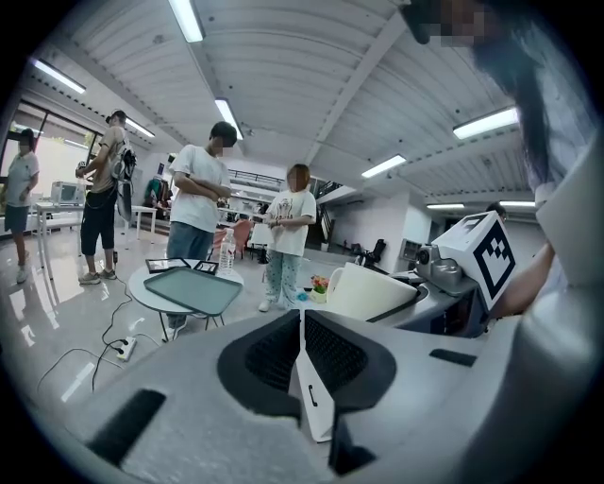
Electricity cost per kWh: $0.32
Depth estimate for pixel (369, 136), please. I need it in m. approximately 2.20 m
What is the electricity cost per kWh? $0.32 per kWh
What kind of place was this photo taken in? It was taken indoors in a large, open room with a shiny floor and long ceiling lights.
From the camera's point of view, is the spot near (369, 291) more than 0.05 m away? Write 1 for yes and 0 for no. 1
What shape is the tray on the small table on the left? The tray is rectangular with rounded corners.
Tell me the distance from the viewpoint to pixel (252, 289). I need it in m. approximately 1.91 m
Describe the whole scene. A wide, fisheye view shows a bright indoor room with several people standing around, some of them wearing white T-shirts. A small white table holds a tray, and cables lie on the floor beside it. Dark gripper jaws are in the foreground, and a white box with a black-and-white square marker is on the right.
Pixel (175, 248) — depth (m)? approximately 0.72 m
